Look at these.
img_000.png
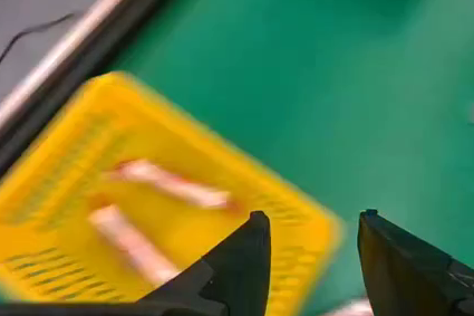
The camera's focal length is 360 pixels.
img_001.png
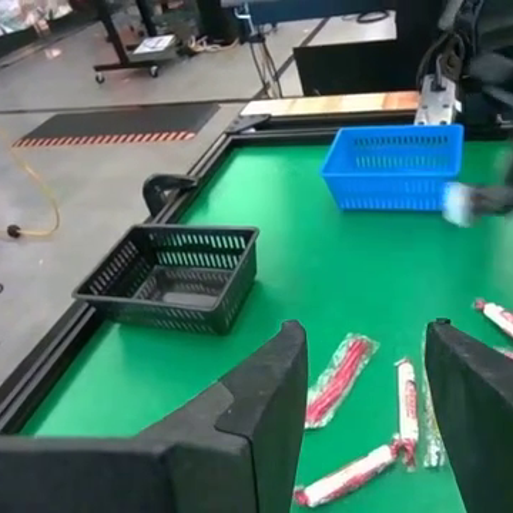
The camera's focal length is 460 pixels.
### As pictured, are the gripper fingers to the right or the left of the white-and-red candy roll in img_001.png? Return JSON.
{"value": "left"}

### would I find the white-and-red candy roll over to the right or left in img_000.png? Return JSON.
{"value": "left"}

